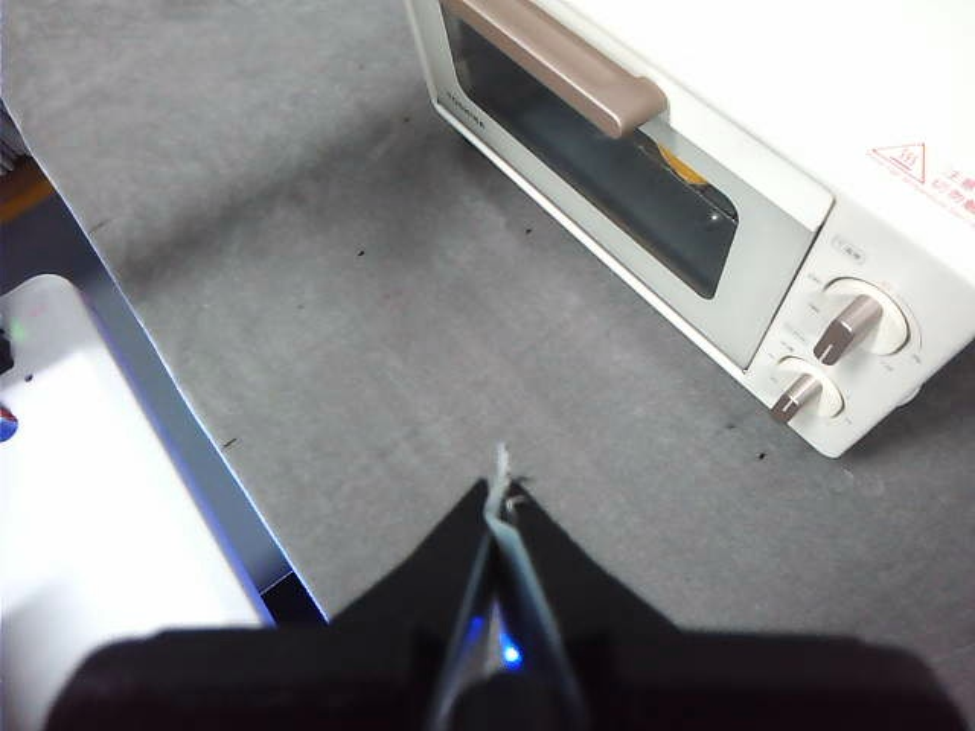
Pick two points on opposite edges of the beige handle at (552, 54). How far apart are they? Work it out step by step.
True size ≈ 2.4 cm
Endpoints: (535, 76), (570, 32)
Size in pixels = √((570 - 535)² + (76 - 32)²) = 56 px
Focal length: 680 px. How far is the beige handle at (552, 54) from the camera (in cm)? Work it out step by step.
Depth = focal length · true size / size in pixels = 680 · 2.4 / 56 = 29.1 cm
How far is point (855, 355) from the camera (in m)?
0.291
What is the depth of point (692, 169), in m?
0.305
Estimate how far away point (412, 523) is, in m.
0.408
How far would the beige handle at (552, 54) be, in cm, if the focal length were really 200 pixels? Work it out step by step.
Depth = focal length · true size / size in pixels = 200 · 2.4 / 56 = 8.6 cm
